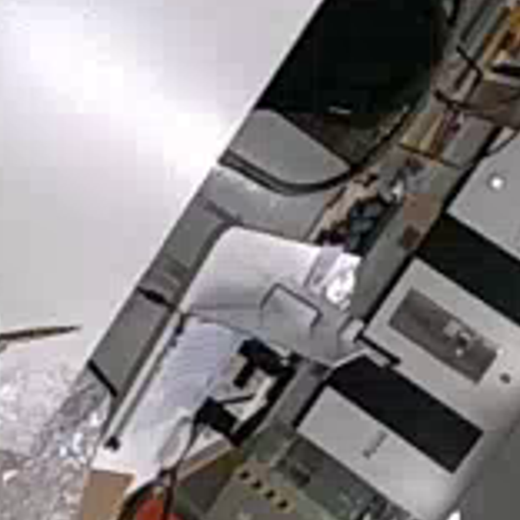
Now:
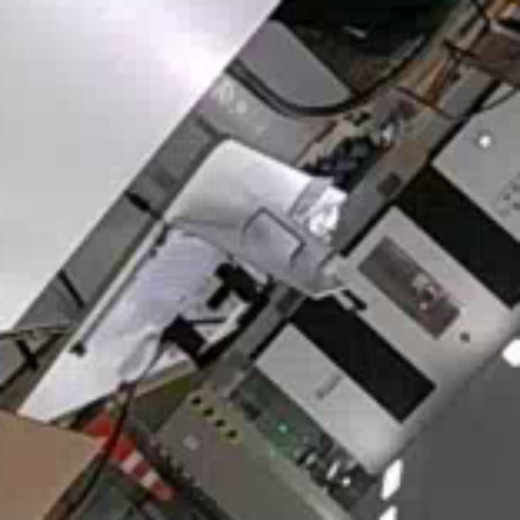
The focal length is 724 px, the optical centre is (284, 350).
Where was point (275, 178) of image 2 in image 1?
[285, 254]
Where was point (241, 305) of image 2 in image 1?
[267, 379]
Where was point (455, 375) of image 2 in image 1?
[500, 417]
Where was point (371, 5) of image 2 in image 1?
[352, 84]
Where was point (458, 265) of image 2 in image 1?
[487, 307]
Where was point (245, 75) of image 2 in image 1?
[240, 164]
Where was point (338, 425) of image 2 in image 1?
[389, 482]
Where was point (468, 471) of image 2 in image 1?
out of view
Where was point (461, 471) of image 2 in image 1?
out of view
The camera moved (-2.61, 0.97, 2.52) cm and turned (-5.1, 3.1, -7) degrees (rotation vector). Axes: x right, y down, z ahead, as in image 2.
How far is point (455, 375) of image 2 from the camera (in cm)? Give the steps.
In image 1: (500, 417)
Lens distortion: small
With the camera's turn undone = (500, 417) rotated by (5.1, -3.1, 7) degrees = (451, 375)
Shift in x = 451 - 455 = -4 px, too small to triangulate
Depth ≈ 1024.4 cm
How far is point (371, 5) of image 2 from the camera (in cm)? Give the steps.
In image 1: (352, 84)
Lens distortion: small
With the camera's turn undone = (352, 84) rotated by (5.1, -3.1, 7) degrees = (351, 18)
Shift in x = 351 - 371 = -20 px
Pixels from centre = 351 - 284 = 67 px
Depth = (focal length × move right - pixels from centre × move ahead) / shift = (724 × (-2.61) - 67 × 2.52) / (-20) = (-1889.64 - 168.84) / (-20) = -2058.48 / (-20) = 102.9 cm
